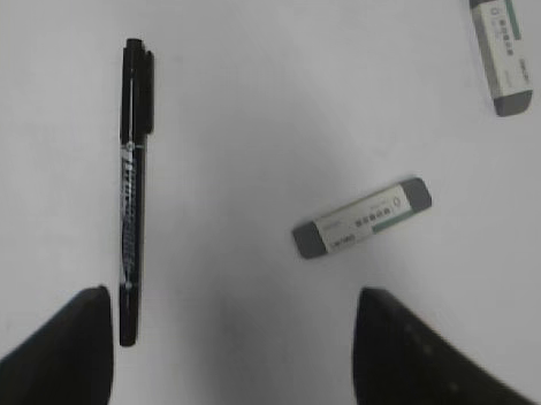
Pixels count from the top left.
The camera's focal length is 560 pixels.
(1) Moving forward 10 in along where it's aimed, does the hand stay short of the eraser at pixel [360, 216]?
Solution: no
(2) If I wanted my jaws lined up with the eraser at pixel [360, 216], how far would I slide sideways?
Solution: 2.4 in to the right, roughly.
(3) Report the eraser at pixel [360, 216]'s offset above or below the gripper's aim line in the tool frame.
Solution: It's 1.5 in down in the gripper's frame.
